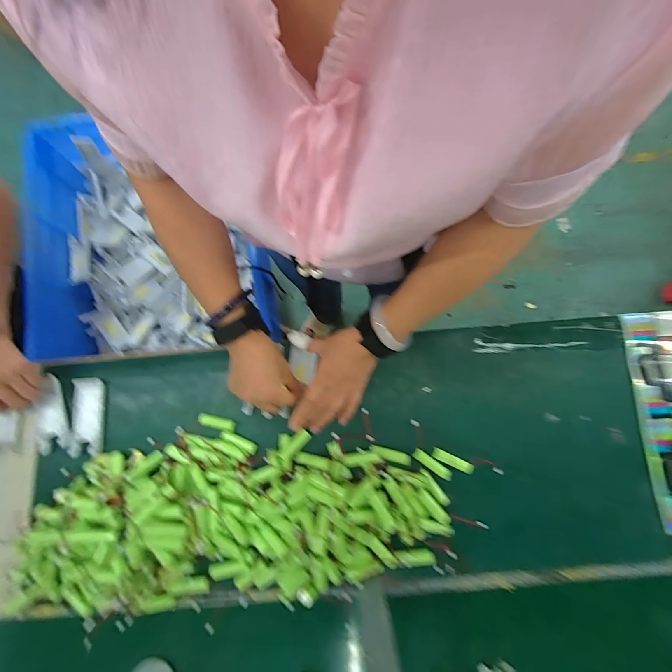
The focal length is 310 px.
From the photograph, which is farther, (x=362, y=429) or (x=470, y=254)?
(x=362, y=429)

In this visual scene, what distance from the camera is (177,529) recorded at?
1.256 ft

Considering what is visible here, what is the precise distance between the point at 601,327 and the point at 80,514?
0.78 metres

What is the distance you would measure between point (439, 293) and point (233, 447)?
1.112 feet

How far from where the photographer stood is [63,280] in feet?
2.00

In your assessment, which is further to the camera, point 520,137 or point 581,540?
point 581,540

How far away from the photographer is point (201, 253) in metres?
0.35

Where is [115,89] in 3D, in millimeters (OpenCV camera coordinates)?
(-132, -148, 188)

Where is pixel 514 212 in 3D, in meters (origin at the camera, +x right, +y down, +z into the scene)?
(0.159, -0.110, 0.280)

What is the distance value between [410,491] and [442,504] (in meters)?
0.05

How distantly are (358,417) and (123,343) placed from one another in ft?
1.74

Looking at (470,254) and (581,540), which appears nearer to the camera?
(470,254)

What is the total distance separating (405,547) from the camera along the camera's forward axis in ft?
1.34

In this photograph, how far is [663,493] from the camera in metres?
0.44

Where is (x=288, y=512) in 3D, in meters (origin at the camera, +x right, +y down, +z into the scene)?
(-0.061, 0.226, 0.401)

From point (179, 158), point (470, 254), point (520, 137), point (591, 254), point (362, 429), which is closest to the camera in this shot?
point (520, 137)

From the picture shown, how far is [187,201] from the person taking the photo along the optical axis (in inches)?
13.09

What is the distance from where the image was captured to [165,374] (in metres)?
0.47

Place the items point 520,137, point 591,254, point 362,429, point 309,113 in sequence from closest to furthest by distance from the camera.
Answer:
point 520,137 < point 309,113 < point 362,429 < point 591,254

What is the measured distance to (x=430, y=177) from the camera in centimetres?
18.5

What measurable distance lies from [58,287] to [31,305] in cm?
7.0

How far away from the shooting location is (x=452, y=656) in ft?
1.42

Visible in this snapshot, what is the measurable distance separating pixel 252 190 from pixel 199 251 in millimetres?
144
